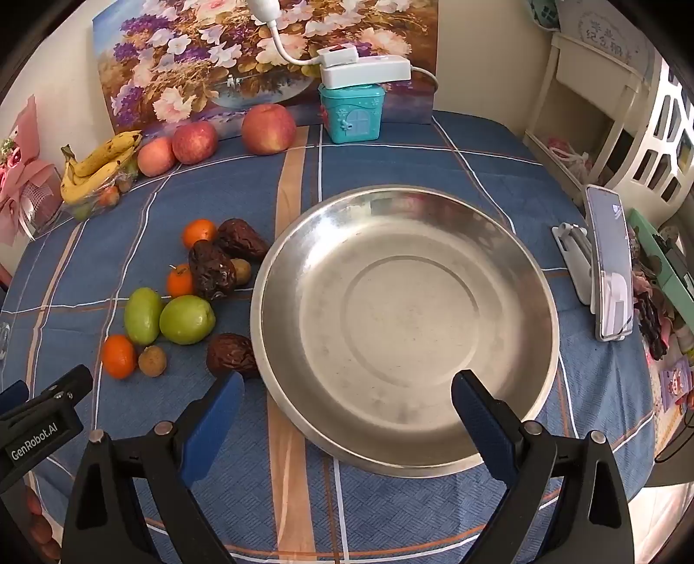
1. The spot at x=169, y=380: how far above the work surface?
roughly 0.0 inches
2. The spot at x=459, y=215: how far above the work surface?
roughly 0.8 inches
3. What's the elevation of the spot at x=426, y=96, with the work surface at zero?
roughly 2.0 inches
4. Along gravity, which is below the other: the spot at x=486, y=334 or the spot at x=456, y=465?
the spot at x=486, y=334
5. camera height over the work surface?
roughly 7.2 inches
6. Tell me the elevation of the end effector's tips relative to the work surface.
roughly 2.0 inches
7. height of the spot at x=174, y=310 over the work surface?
roughly 1.0 inches
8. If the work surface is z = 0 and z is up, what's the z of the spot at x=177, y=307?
roughly 1.1 inches
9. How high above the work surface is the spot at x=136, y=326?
roughly 0.9 inches
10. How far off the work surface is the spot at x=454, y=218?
roughly 0.7 inches
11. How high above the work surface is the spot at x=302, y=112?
roughly 0.8 inches
